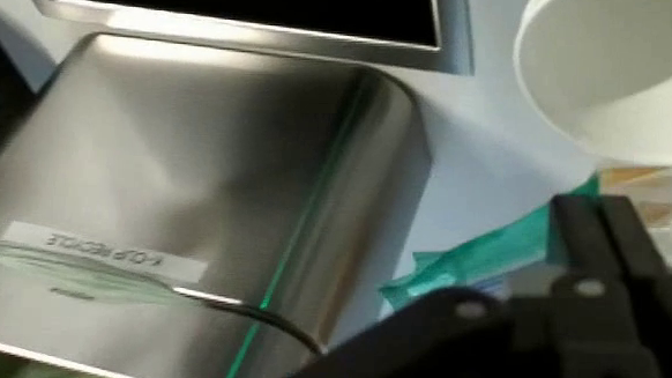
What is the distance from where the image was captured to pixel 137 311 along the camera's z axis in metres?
0.422

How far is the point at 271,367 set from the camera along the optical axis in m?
0.409

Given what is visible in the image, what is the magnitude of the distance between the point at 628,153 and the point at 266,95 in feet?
0.827

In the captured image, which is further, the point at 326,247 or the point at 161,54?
the point at 161,54

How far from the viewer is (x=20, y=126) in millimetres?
520

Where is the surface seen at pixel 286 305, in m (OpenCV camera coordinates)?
(-0.023, 0.056, 0.418)

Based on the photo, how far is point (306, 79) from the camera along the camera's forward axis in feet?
1.640

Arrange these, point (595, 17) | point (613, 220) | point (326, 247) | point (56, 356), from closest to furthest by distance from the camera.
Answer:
1. point (613, 220)
2. point (595, 17)
3. point (56, 356)
4. point (326, 247)

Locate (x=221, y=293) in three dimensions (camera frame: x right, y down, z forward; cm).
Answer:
(-5.4, 5.0, 41.6)

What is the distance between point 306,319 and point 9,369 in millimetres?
215

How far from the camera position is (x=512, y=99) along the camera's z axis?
47.7 centimetres

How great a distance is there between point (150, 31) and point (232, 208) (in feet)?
0.503

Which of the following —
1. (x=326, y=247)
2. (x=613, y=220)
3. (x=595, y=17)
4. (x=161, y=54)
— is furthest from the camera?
(x=161, y=54)

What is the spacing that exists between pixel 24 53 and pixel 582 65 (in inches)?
17.89

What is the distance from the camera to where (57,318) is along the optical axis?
0.429 meters

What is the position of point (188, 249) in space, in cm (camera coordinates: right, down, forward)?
(-7.2, 3.0, 43.7)

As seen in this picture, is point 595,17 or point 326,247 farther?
point 326,247

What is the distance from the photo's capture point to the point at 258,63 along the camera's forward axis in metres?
0.516

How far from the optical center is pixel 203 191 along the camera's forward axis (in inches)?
18.14

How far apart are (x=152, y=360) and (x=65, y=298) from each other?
0.202 feet

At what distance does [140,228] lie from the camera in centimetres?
45.1

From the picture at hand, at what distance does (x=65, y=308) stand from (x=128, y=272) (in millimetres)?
34

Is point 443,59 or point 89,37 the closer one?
point 443,59
